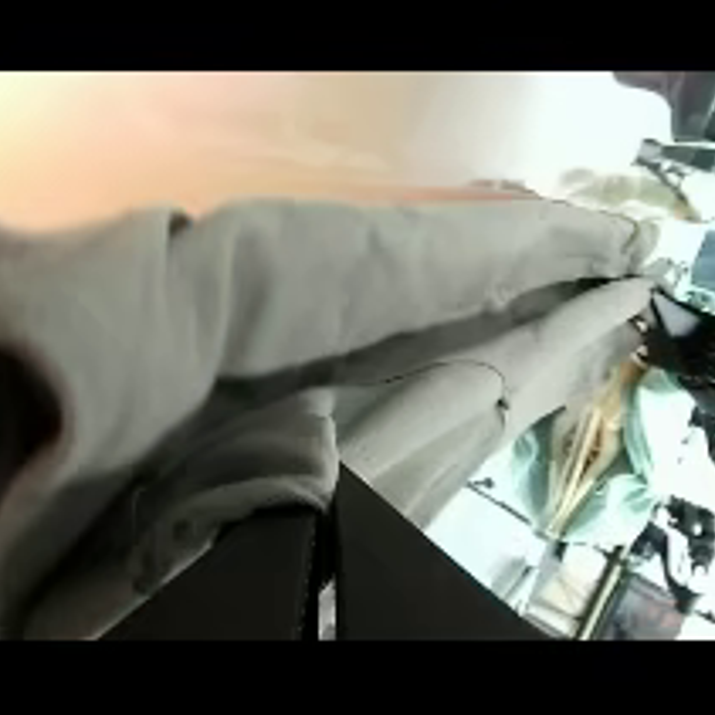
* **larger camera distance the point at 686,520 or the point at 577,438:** the point at 686,520
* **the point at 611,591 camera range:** 2.88 m
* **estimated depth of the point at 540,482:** 0.93 m
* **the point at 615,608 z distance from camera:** 2.91 m
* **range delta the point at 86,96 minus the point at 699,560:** -2.48 m
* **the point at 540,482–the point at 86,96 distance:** 0.82 m
